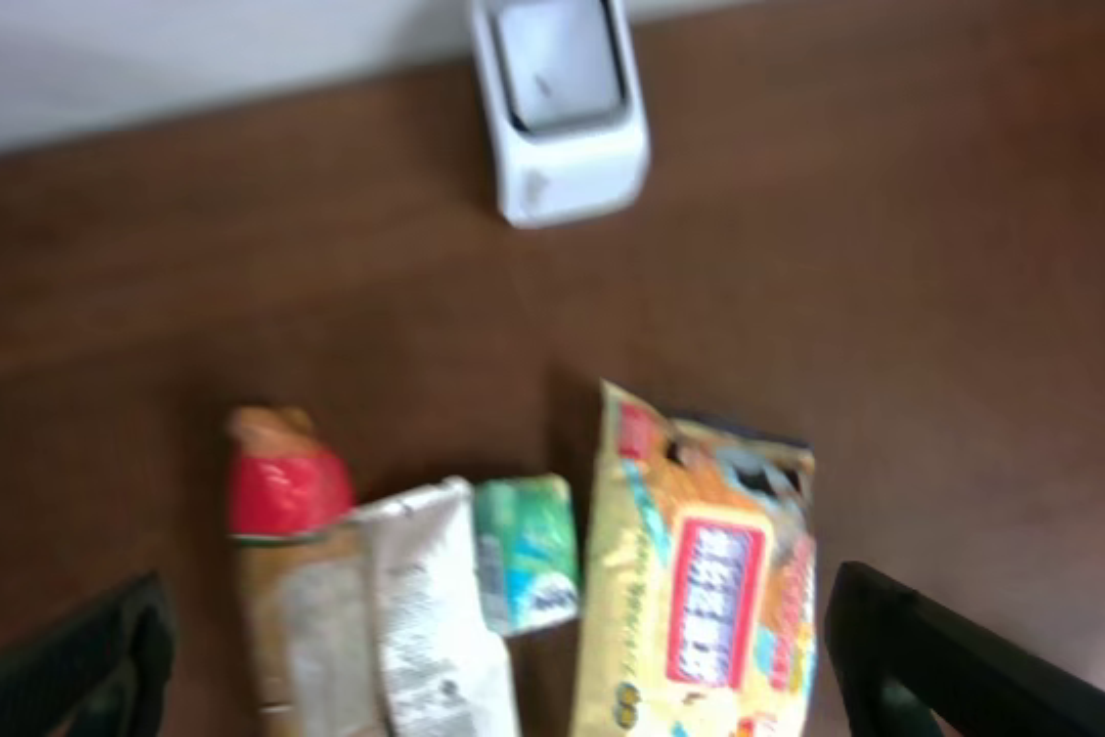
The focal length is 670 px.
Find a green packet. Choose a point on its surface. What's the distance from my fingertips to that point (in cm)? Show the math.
Where the fingertips would meet: at (498, 605), depth ≈ 9.5 cm
Green packet: at (524, 504), depth ≈ 35.2 cm
Ahead = object depth - fingertip depth = 35.2 - 9.5 = 25.7 cm
Right of the fingertips ≈ 1.1 cm
Down from the fingertips ≈ 3.7 cm
Total distance = √(ahead² + right² + down²) = √(25.7² + 1.1² + 3.7²) = 26.0 cm
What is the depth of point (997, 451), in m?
0.419
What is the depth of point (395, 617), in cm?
34.1
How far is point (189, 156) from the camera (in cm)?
43.7
